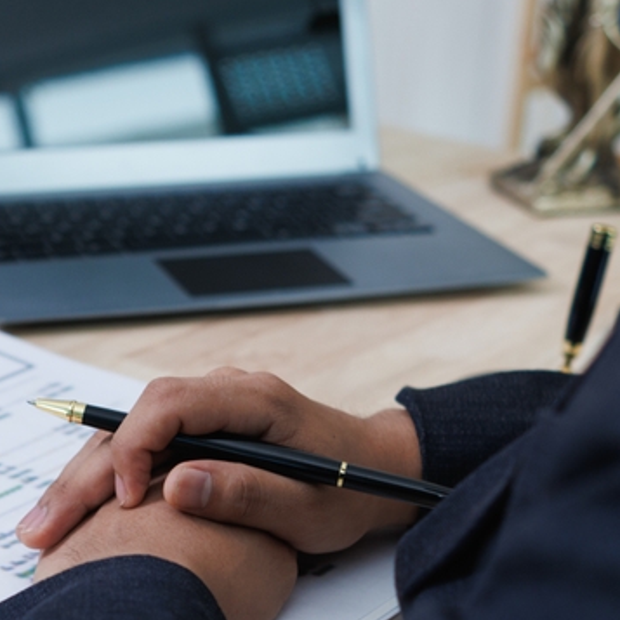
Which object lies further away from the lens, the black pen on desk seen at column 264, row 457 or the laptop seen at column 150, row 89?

laptop

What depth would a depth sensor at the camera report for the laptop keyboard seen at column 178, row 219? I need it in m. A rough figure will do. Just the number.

1.08

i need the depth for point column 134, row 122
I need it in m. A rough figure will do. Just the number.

1.14

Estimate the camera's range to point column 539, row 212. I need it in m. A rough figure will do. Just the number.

1.15

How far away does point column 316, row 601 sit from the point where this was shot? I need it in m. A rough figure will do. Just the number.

0.73

